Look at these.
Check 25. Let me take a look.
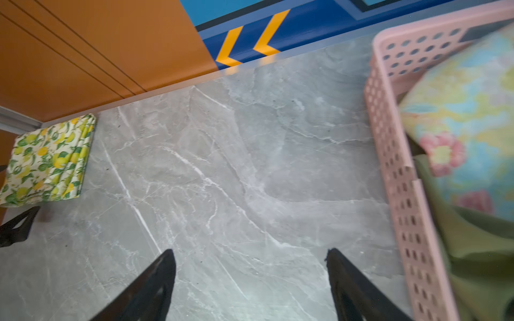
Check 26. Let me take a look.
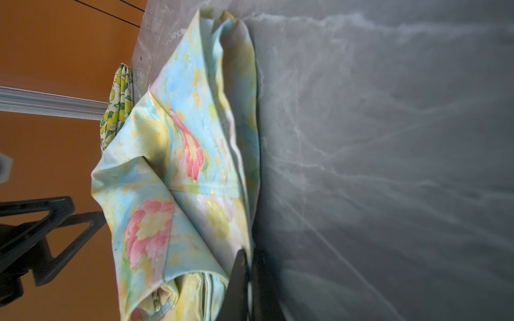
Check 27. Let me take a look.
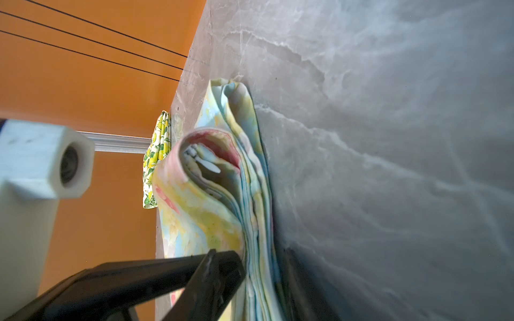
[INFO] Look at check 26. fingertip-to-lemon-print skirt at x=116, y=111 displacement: left: 10 inches, up: 0 inches, forward: 11 inches
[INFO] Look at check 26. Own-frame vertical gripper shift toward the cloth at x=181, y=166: up
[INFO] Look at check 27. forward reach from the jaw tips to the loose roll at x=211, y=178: 2 inches
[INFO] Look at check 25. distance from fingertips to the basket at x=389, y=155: 8 inches
